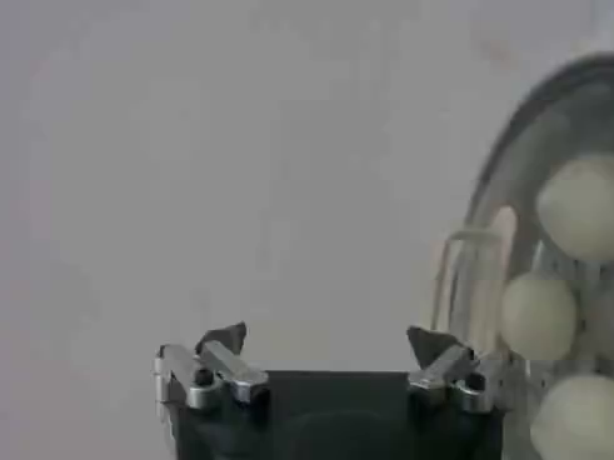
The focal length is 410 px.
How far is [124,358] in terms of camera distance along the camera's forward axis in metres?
0.56

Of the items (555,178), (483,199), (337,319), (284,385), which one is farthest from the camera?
(337,319)

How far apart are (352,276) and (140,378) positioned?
31.9cm

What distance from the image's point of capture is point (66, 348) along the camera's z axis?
0.57 m

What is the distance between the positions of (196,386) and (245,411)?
1.6 cm

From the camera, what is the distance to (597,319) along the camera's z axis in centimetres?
31.0

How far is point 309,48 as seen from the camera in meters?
0.60

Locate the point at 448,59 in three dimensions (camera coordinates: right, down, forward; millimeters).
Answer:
(202, -243, 585)

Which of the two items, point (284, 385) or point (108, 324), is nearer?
point (284, 385)

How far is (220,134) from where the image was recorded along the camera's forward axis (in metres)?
0.59

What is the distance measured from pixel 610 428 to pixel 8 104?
0.77 m

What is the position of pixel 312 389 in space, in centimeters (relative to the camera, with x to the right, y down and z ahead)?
(0.2, 5.0, 12.9)

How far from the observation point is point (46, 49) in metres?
0.60

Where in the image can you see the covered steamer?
(498, 224)

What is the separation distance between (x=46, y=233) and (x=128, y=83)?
0.815ft

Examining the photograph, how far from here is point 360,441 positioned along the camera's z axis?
106 mm

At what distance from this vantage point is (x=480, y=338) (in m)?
0.39

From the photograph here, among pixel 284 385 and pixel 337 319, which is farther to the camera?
pixel 337 319
